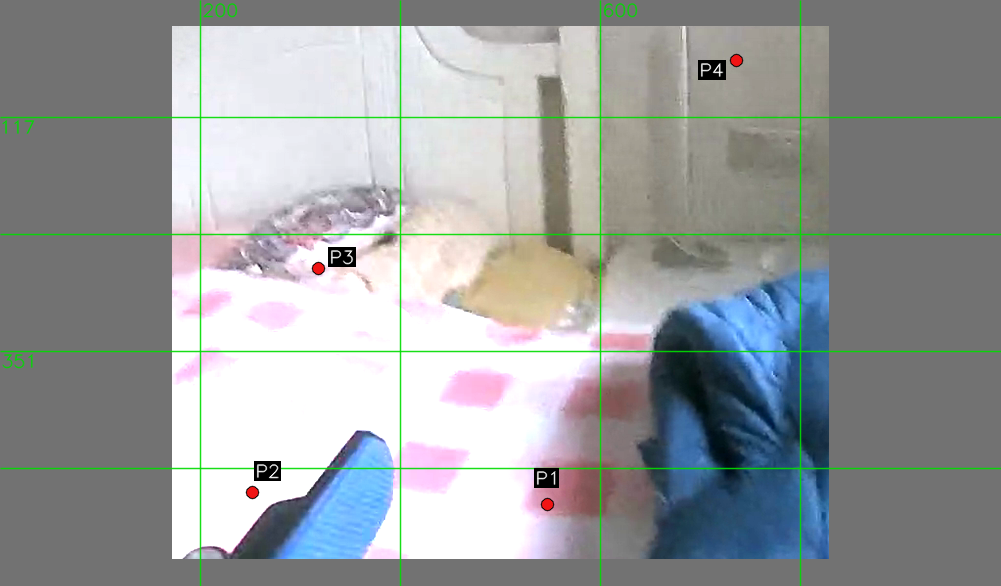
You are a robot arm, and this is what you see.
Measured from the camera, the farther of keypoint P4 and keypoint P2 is keypoint P4.
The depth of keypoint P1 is sixteen inches.
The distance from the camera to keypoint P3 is forty inches.
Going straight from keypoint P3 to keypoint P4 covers thirty-four inches.
